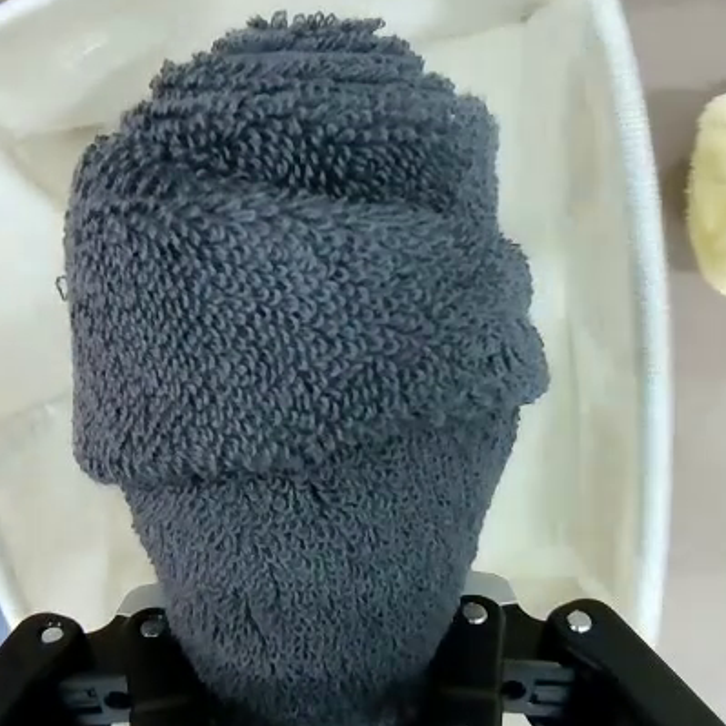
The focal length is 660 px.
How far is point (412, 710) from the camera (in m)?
0.10
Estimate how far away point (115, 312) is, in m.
0.08
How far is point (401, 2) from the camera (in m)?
0.20
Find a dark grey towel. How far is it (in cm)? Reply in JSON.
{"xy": [304, 328], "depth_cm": 7.5}
